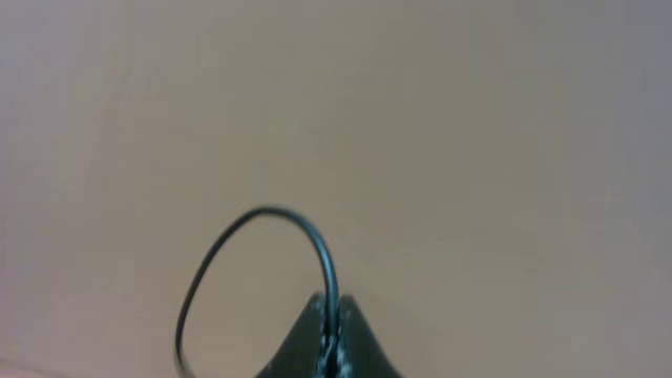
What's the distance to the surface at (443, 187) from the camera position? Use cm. 30.8 centimeters
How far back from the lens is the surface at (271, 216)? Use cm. 31.8 centimeters
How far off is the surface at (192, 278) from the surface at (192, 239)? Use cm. 4.8 centimeters
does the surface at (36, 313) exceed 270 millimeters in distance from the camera Yes
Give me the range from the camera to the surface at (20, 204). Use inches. 12.3 inches
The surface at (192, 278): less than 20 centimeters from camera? No
